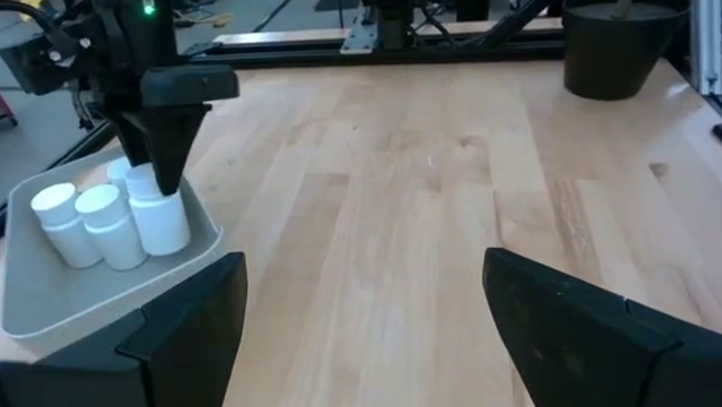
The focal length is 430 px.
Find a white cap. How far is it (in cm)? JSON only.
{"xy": [51, 203], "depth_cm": 34.9}
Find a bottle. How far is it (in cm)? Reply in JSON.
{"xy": [101, 204], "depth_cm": 34.4}
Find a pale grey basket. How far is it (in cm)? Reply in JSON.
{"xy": [63, 302], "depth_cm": 35.4}
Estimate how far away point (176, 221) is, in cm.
35.2
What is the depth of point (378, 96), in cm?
58.8
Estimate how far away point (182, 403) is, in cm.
7.0
